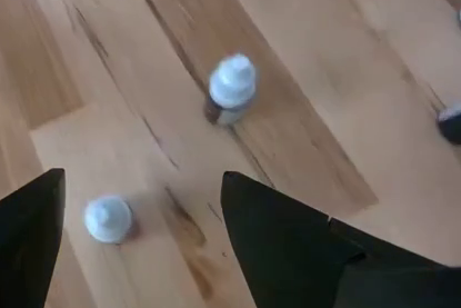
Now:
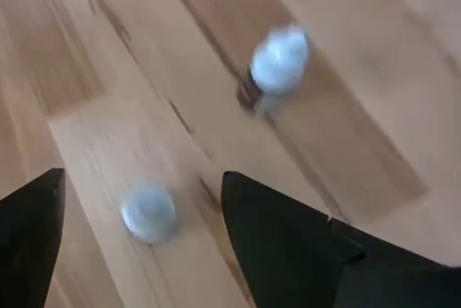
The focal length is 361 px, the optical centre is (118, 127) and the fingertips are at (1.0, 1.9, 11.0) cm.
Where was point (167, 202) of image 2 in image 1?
[127, 207]
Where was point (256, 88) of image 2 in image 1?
[215, 104]
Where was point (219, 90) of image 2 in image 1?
[187, 104]
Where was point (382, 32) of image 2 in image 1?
[342, 47]
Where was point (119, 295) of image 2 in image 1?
[88, 289]
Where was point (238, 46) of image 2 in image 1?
[206, 63]
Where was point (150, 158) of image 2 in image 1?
[122, 167]
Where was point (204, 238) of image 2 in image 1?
[167, 239]
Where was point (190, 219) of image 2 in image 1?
[155, 222]
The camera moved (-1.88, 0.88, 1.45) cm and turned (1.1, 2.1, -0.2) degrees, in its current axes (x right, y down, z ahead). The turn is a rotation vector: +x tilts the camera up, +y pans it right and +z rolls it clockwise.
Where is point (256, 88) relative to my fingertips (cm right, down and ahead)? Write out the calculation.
Match in image 1: (215, 104)
Lens distortion: small
With the camera's turn undone = (215, 104) rotated by (-1.1, -2.1, 0.2) degrees = (201, 111)
Shift in x = 201 - 256 = -55 px
Pixels from centre = 201 - 118 = 83 px
Depth = (focal length × move right - pixels from centre × move ahead) / shift = (361 × (-1.88) - 83 × 1.45) / (-55) = (-678.68 - 120.35) / (-55) = -799.03 / (-55) = 14.5 cm
Right of the camera = (x - centre x) × depth / focal length = (256 - 118) × 14.5 / 361 = 5.5 cm
Down from the camera = (y - centre y) × depth / focal length = (88 - 127) × 14.5 / 361 = -1.6 cm
From the fingertips = (right, down, depth) - fingertips = (5.5, -1.6, 14.5) - (1.0, 1.9, 11.0) = (4.5, -3.5, 3.5) cm
Is that point where the fingertips would close? no
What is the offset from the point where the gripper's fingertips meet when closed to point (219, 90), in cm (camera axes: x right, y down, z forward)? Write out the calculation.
Match in image 1: (187, 104)
Lens distortion: small
With the camera's turn undone = (187, 104) rotated by (-1.1, -2.1, 0.2) degrees = (173, 111)
Shift in x = 173 - 219 = -46 px
Pixels from centre = 173 - 118 = 55 px
Depth = (focal length × move right - pixels from centre × move ahead) / shift = (361 × (-1.88) - 55 × 1.45) / (-46) = (-678.68 - 79.75) / (-46) = -758.43 / (-46) = 16.5 cm
Right of the camera = (x - centre x) × depth / focal length = (219 - 118) × 16.5 / 361 = 4.6 cm
Down from the camera = (y - centre y) × depth / focal length = (90 - 127) × 16.5 / 361 = -1.7 cm
From the fingertips = (right, down, depth) - fingertips = (4.6, -1.7, 16.5) - (1.0, 1.9, 11.0) = (3.6, -3.6, 5.5) cm
Is that point where the fingertips would close? no
